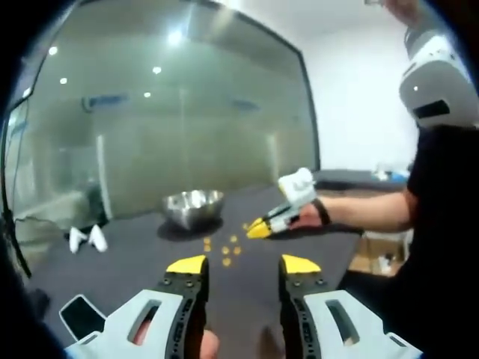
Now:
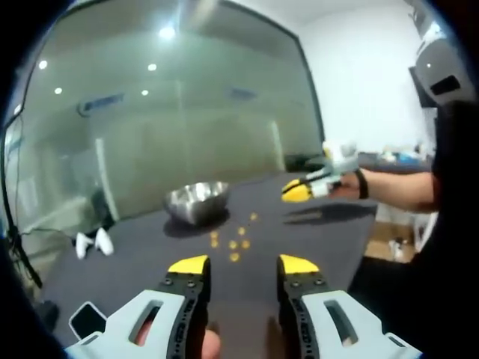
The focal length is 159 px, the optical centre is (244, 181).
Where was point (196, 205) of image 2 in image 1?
[191, 211]
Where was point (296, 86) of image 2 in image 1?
[296, 101]
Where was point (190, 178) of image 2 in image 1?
[187, 184]
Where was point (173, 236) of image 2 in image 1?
[167, 239]
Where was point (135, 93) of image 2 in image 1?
[138, 94]
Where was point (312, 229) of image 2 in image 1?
[302, 240]
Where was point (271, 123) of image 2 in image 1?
[269, 136]
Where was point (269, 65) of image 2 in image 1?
[271, 78]
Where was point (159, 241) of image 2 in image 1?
[153, 243]
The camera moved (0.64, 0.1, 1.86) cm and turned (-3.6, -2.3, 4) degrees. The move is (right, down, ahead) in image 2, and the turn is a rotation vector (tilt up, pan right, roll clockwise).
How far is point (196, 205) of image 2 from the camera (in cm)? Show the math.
Same point in image 1: (191, 211)
Lens distortion: small
With the camera's turn undone = (191, 211) rotated by (3.6, 2.3, -4) degrees = (200, 204)
Shift in x = 200 − 196 = 4 px, too small to triangulate
Depth ≈ 34.8 cm
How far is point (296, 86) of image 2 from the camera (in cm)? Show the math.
Same point in image 1: (296, 101)
Lens distortion: too large to triangulate
Depth ≈ 119.7 cm
